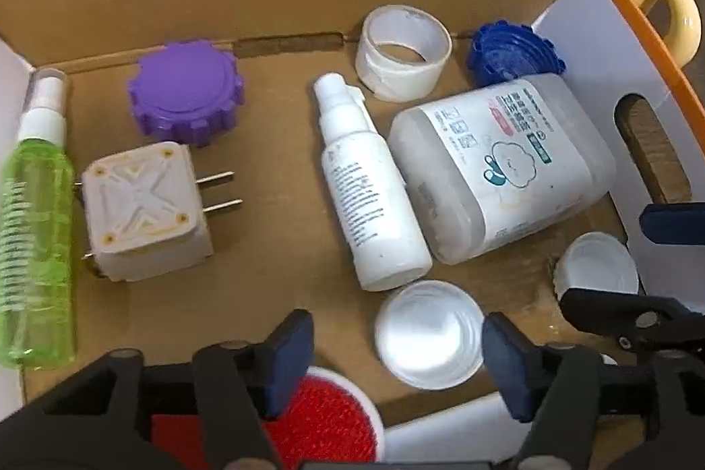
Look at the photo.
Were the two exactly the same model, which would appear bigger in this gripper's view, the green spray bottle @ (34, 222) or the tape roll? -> the green spray bottle
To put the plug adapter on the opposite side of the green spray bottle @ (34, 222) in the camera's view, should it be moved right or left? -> left
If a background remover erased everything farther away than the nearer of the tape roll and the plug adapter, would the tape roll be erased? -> yes
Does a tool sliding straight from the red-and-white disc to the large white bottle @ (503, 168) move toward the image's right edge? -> yes
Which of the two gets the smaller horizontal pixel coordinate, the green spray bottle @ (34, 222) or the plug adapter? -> the green spray bottle
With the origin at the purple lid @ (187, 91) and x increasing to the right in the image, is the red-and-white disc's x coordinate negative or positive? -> positive
